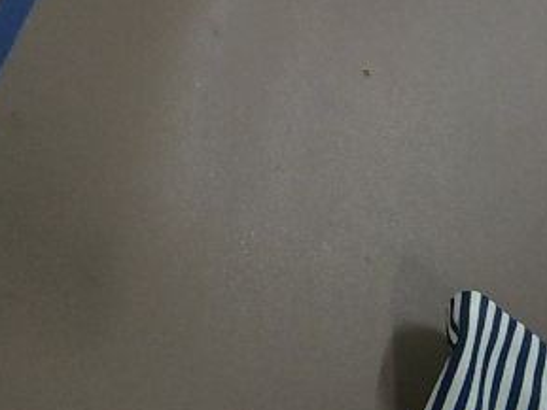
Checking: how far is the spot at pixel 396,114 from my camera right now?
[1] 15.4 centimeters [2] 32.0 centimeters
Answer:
2
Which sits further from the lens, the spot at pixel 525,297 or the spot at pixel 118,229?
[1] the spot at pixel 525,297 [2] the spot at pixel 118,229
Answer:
1
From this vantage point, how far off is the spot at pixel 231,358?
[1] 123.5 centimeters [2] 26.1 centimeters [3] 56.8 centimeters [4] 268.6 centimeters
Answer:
2
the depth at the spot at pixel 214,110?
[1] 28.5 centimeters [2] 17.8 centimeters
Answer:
1
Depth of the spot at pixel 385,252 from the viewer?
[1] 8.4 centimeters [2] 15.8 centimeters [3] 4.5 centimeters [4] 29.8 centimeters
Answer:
4
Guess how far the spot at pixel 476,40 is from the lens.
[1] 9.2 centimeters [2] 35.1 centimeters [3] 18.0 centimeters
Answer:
2
